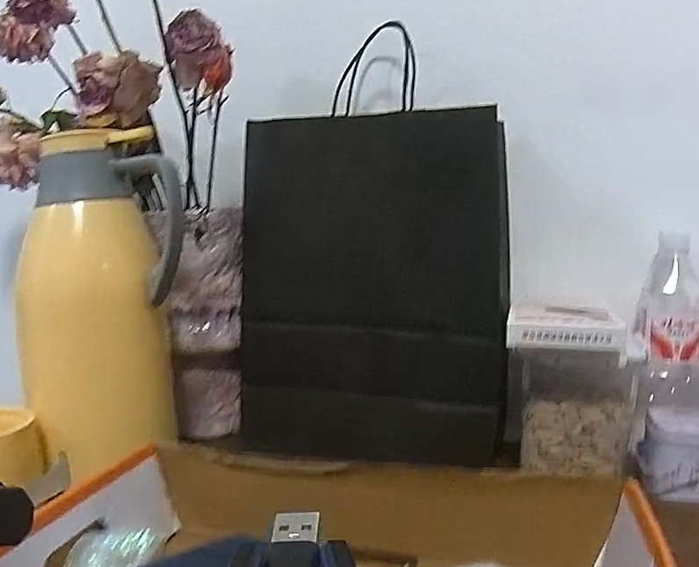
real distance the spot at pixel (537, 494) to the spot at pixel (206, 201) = 0.438m
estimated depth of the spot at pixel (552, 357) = 0.523m
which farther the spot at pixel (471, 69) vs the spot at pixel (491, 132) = The spot at pixel (471, 69)
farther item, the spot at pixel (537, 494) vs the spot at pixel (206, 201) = The spot at pixel (206, 201)
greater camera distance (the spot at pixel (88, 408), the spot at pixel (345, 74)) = The spot at pixel (345, 74)
